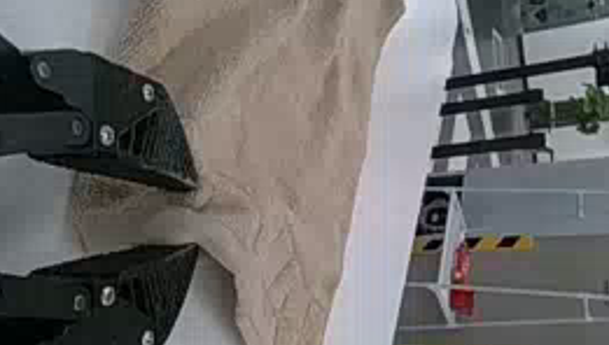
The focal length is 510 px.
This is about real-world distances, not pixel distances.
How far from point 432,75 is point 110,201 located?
0.601m

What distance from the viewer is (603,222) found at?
2.218 metres

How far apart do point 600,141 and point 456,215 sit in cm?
796.5

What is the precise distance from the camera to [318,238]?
14.36 inches

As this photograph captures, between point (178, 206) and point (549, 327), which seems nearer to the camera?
point (178, 206)

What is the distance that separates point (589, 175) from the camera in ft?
8.296

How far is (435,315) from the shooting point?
2.185 m

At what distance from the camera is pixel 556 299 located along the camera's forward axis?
2.032 meters

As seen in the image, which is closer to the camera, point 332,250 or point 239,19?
point 239,19

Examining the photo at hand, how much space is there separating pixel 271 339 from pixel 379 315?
18.7cm

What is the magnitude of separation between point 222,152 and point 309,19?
164 millimetres

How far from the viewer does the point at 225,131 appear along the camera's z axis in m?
0.283

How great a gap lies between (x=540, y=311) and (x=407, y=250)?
1798 mm

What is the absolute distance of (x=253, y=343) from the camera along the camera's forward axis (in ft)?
0.932

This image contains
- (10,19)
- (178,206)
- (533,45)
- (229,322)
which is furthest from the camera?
(533,45)

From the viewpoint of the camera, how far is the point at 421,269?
2.447 metres

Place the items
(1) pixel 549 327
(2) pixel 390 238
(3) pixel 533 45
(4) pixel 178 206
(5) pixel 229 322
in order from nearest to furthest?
(4) pixel 178 206
(5) pixel 229 322
(2) pixel 390 238
(1) pixel 549 327
(3) pixel 533 45

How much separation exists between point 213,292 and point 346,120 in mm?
197

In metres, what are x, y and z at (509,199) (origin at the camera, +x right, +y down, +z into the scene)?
(1.070, 0.137, 2.530)

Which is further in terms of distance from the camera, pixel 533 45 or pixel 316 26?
pixel 533 45

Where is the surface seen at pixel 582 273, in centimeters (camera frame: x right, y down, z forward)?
(121.5, 44.2, 205.8)

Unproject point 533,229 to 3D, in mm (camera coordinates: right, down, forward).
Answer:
(1129, 280, 2371)

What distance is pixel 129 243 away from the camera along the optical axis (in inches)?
8.98
